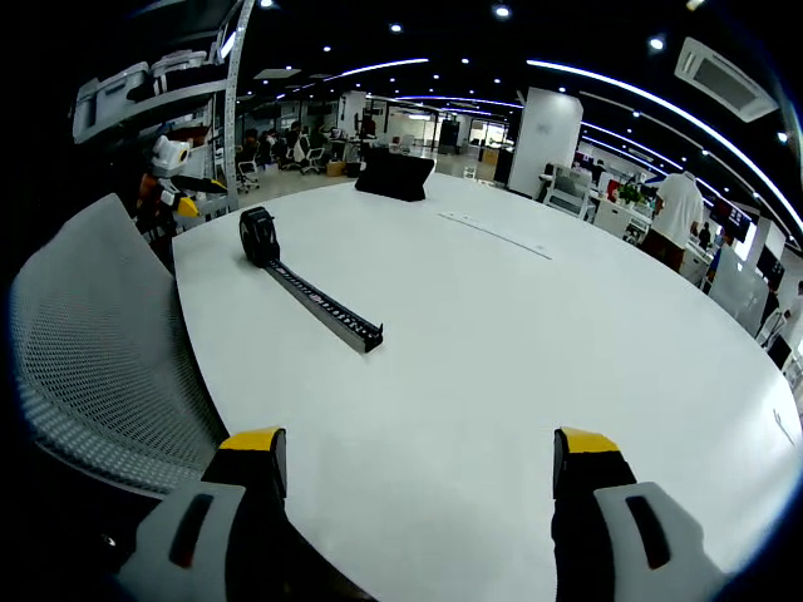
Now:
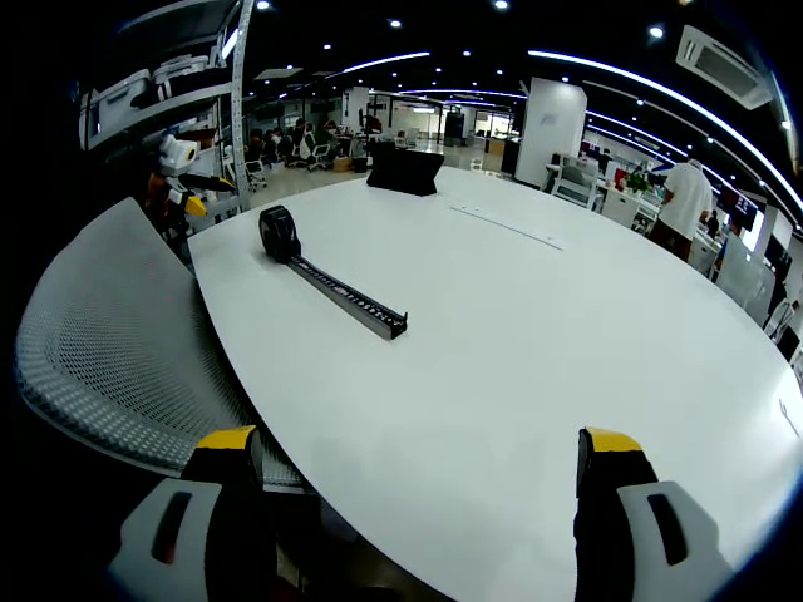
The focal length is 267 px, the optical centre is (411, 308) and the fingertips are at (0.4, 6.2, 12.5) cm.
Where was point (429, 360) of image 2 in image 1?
[405, 375]
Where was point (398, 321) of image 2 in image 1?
[373, 333]
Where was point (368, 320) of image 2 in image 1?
[342, 331]
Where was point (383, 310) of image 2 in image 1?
[358, 320]
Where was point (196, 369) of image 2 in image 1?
[169, 381]
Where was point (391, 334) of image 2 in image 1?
[365, 347]
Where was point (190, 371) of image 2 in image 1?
[160, 381]
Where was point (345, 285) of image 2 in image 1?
[321, 292]
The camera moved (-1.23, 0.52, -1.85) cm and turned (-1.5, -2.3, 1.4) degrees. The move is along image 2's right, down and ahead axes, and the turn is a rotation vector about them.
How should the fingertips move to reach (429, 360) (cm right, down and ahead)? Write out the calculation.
In image 1: (405, 375)
Lens distortion: small
Corrected for the turn = (405, 375) rotated by (1.5, 2.3, -1.4) degrees = (417, 368)
Parallax in x = 417 − 429 = -12 px
Pixels from centre = 417 − 411 = 6 px
Depth = (focal length × move right − pixels from centre × move ahead) ÷ parallax = (267 × (-1.23) − 6 × (-1.85)) ÷ (-12) = (-328.41 − (-11.1)) ÷ (-12) = -317.31 ÷ (-12) = 26.4 cm
Right of the camera ≈ 1.8 cm
Down from the camera ≈ 5.3 cm
Offset = (right, down, depth) − fingertips = (1.8, 5.3, 26.4) − (0.4, 6.2, 12.5) = (1.4, -0.9, 13.9) cm
Between the fingers? no
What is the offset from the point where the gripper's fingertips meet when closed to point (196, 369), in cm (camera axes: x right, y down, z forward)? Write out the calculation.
In image 1: (169, 381)
Lens distortion: too large to triangulate
Depth ≈ 21.0 cm
Right of the camera ≈ -23.0 cm
Down from the camera ≈ 6.6 cm
Offset = (right, down, depth) − fingertips = (-23.0, 6.6, 21.0) − (0.4, 6.2, 12.5) = (-23.4, 0.4, 8.5) cm
Between the fingers? no
